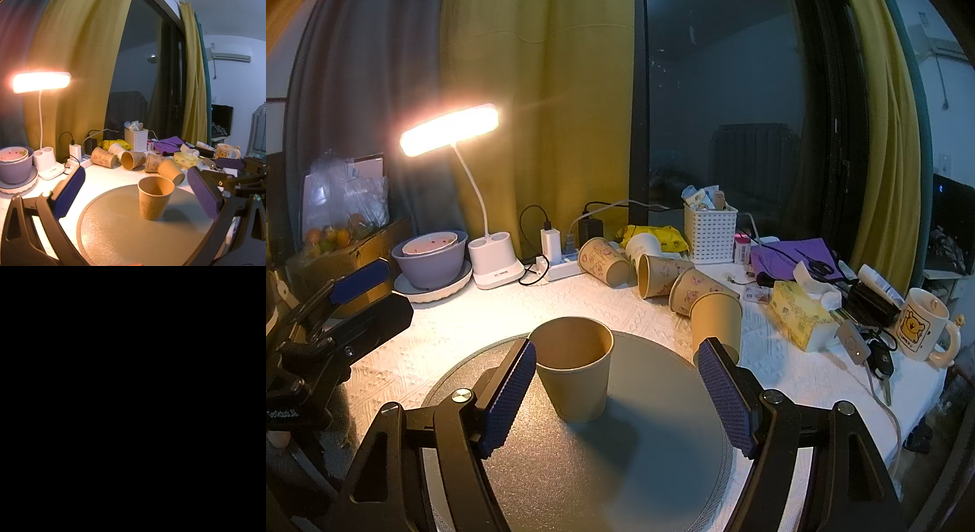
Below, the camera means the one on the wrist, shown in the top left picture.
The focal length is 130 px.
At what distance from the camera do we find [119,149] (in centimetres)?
52.1

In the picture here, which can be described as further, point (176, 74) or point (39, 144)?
point (176, 74)

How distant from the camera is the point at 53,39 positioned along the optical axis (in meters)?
0.265

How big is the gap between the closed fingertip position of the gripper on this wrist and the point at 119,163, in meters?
0.395

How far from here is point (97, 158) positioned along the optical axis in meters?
0.457

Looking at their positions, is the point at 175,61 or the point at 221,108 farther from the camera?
the point at 221,108

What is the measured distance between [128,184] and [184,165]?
25.4 cm

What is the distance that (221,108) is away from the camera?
1.556 meters

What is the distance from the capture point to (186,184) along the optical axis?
366mm

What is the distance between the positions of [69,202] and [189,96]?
1.280m

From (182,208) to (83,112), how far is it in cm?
47.3

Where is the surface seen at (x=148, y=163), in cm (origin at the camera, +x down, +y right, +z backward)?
(10.3, 5.2, -42.1)

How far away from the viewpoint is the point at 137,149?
640mm

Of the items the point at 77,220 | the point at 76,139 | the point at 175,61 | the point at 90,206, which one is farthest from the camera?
the point at 175,61

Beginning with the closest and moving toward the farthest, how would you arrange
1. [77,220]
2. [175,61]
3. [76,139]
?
[77,220]
[76,139]
[175,61]

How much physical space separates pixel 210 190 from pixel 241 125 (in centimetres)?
226.0

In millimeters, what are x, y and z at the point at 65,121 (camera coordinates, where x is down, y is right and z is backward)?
(-46, -263, -442)

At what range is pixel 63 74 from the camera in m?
0.257

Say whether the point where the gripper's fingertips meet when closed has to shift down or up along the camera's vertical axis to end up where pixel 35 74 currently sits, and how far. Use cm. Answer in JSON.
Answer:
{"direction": "up", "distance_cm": 16.5}

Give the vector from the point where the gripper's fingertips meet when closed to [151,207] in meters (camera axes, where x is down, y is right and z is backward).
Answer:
(0.109, 0.032, -0.077)

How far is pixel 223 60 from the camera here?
5.013 feet

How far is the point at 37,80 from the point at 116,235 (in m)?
0.368

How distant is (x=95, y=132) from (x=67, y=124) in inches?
5.09

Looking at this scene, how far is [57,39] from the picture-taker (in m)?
0.277

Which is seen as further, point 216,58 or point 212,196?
point 216,58

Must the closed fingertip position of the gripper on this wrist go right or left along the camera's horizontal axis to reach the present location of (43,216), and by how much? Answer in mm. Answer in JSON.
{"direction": "left", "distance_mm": 53}

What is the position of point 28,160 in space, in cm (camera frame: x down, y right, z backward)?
(7.8, -29.1, -25.5)
